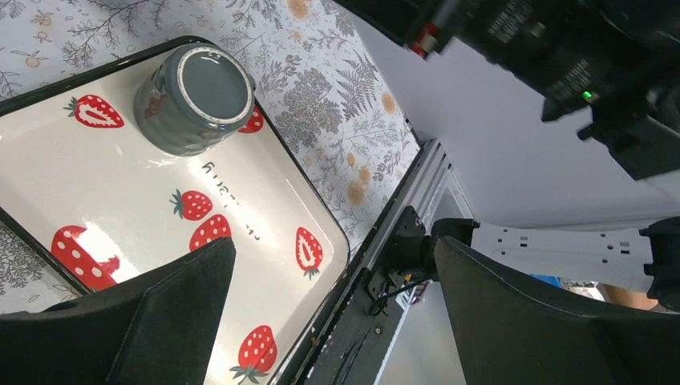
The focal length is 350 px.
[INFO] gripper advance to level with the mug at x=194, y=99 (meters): 0.17
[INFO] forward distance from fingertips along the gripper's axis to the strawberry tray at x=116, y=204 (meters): 0.11
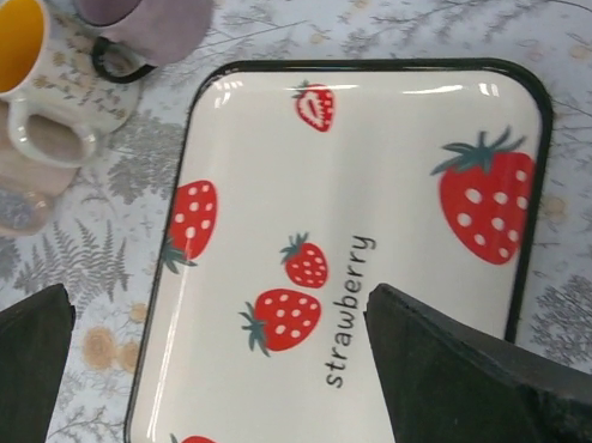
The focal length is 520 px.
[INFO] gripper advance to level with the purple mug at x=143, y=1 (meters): 0.30
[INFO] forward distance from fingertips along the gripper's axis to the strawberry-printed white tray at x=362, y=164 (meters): 0.19
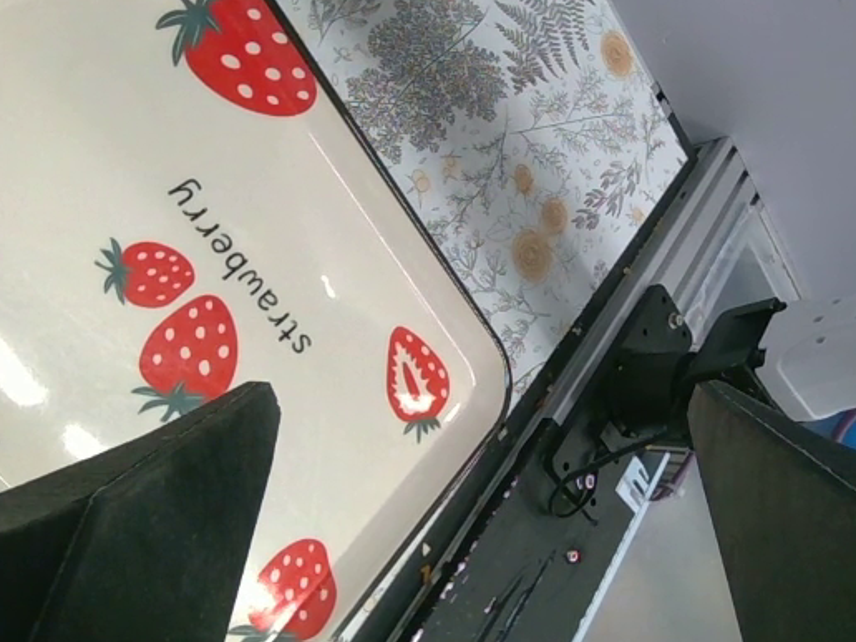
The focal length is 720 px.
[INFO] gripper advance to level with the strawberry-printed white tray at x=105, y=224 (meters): 0.16
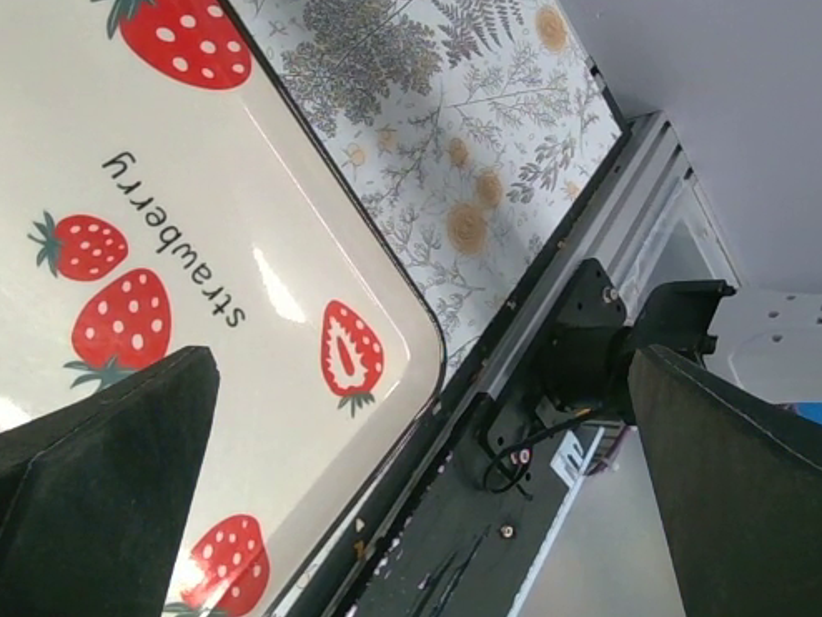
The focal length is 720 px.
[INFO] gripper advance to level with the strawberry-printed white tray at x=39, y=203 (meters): 0.15
